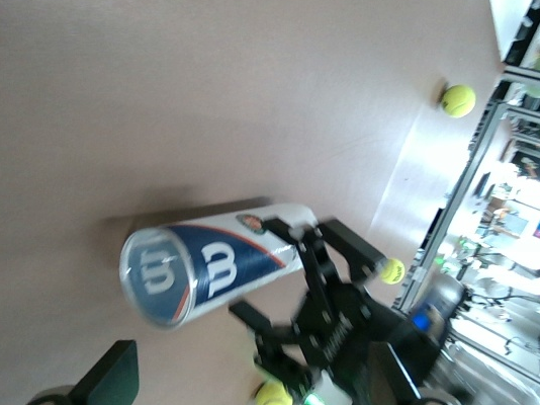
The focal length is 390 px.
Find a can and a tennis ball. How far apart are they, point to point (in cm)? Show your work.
Can: pixel (183, 269), depth ~ 26.9 cm
Tennis ball: pixel (459, 99), depth ~ 81.7 cm
Difference across the image ~ 52.8 cm
Depth difference = 81.7 - 26.9 = 54.8 cm
Straight-line distance = sqrt(difference across the image**2 + depth difference**2) = sqrt(52.8**2 + 54.8**2) = 76.1 cm
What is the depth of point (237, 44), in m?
0.306
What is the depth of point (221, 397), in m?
0.576
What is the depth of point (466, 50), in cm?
87.5
